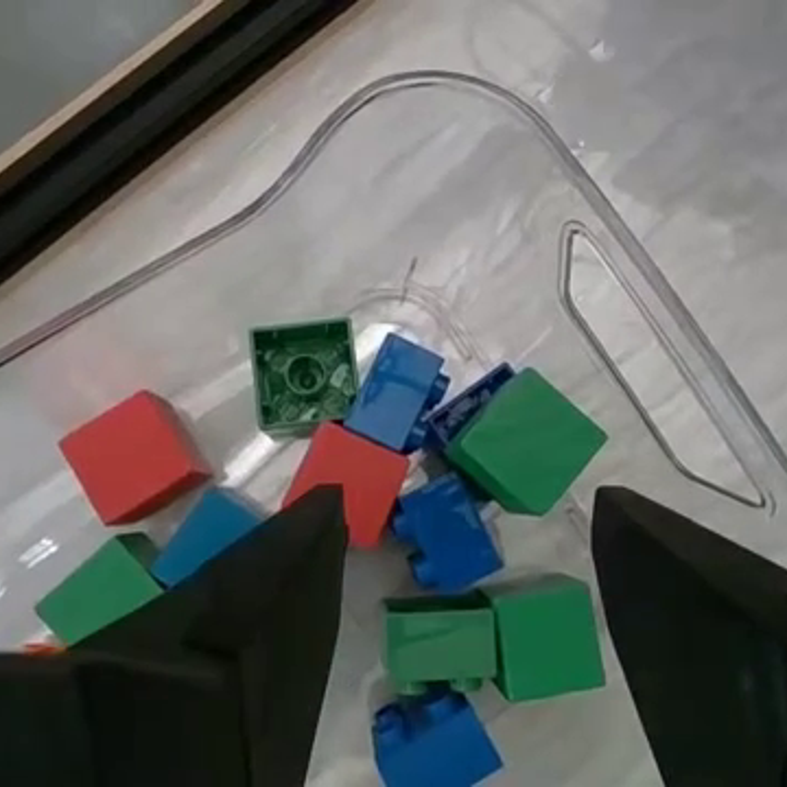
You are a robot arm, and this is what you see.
Operator: With the blue block at (405, 383) as the reference, is the green block at (532, 440) to its left or right in the image?
Robot: Right
Operator: The red block at (132, 455) is fixed in place; which horizontal direction should the green block at (532, 440) be shifted to reach it?
Robot: Left
Operator: Is the red block at (132, 455) narrow enough to fit between gripper fingers that open to 2 centimetres? True or false?
Robot: False
